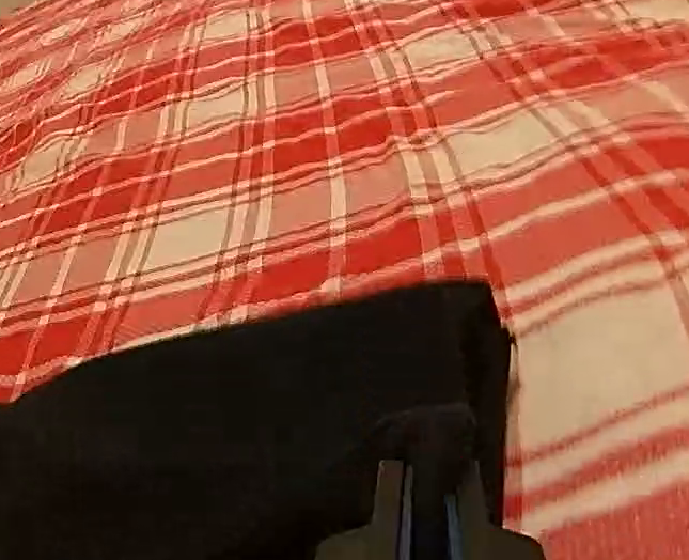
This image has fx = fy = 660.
Q1. Compared with point (645, 325), is point (581, 57) closer to the camera? Yes or no?
A1. no

Q2. How far is point (85, 107) from me, looking through this camera?
A2. That's 57.4 centimeters.

Q3. How far into the scene is point (591, 246), counting from the camera?
A3. It's about 19.5 centimeters away.

Q4. What's the z-distance of point (146, 244) from the camera?
A4. I'd estimate 35.4 centimeters.

Q5. What is the depth value of point (377, 233)?
A5. Estimated at 27.0 centimeters.

Q6. What's the z-distance of point (248, 266) from the camera?
A6. Roughly 29.3 centimeters.

